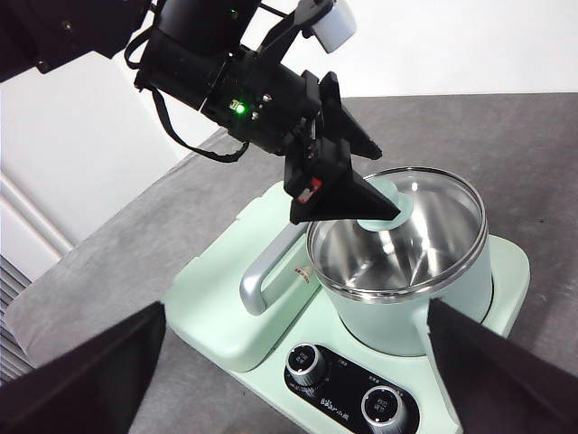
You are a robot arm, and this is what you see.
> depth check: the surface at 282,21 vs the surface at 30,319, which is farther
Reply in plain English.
Measured from the camera, the farther of the surface at 282,21 and the surface at 30,319 is the surface at 30,319.
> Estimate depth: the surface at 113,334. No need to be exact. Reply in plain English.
From where the picture was taken, the surface at 113,334 is about 99 mm away.
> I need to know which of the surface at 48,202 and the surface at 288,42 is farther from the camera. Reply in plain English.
Of the surface at 48,202 and the surface at 288,42, the camera is farther from the surface at 48,202.
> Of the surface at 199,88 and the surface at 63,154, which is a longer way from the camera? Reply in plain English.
Between the surface at 199,88 and the surface at 63,154, the greater distance from the camera belongs to the surface at 63,154.
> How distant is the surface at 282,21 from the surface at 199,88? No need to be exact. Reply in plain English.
The distance separating the surface at 199,88 and the surface at 282,21 is roughly 72 mm.
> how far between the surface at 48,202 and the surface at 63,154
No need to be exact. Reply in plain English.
In the real scene, the surface at 48,202 and the surface at 63,154 are separated by 172 mm, point to point.
